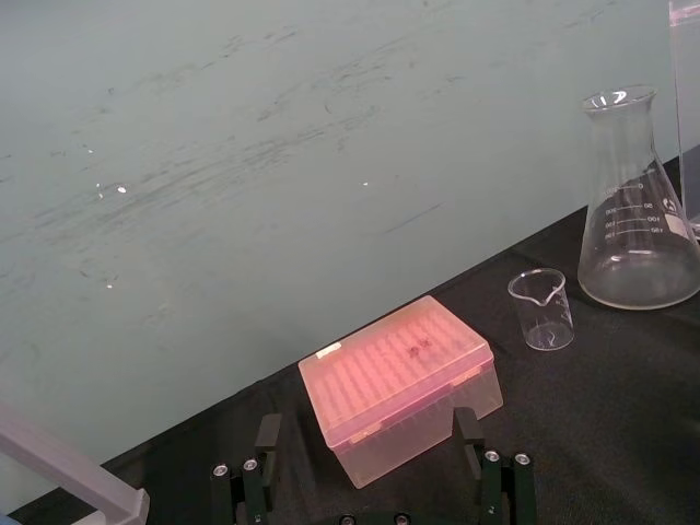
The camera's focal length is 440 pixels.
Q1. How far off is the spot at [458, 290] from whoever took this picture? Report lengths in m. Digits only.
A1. 0.435

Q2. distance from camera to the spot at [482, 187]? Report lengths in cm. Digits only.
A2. 71.4

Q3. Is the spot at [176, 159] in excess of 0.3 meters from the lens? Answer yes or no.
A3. yes

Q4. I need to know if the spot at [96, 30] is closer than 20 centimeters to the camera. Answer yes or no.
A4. no

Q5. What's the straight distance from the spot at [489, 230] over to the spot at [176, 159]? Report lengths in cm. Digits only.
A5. 50.1

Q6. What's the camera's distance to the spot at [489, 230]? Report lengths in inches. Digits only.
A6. 29.1

